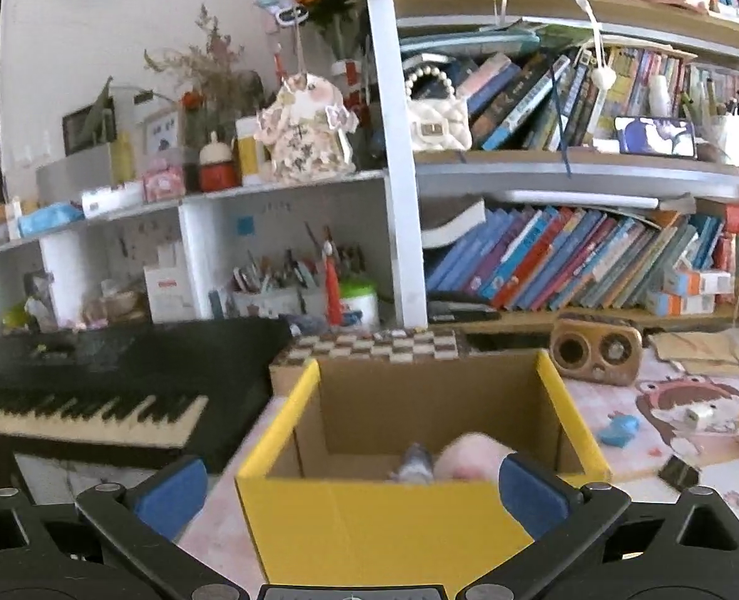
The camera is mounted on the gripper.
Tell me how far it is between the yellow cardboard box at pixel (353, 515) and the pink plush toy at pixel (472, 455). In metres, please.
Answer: 0.120
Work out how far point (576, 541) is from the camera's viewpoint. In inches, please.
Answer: 2.7
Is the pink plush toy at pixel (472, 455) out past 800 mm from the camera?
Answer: No.
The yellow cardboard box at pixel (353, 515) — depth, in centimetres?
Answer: 26.8
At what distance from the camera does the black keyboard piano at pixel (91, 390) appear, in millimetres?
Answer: 661
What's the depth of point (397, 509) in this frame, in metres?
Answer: 0.262
